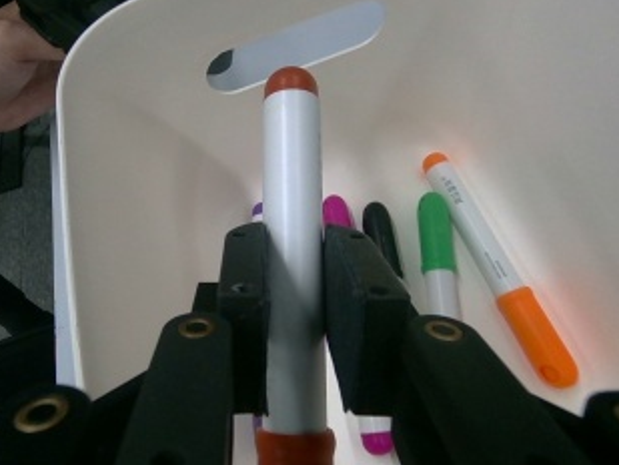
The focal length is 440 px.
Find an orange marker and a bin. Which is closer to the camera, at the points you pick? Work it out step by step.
Orange marker: pixel (499, 277), depth ≈ 21.2 cm
Bin: pixel (127, 167), depth ≈ 17.4 cm
Comparison: 17.4 < 21.2
Answer: bin
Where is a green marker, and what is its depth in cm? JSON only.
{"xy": [435, 249], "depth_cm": 22.1}
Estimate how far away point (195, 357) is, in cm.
6.5
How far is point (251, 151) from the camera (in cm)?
24.6
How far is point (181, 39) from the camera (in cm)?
17.4
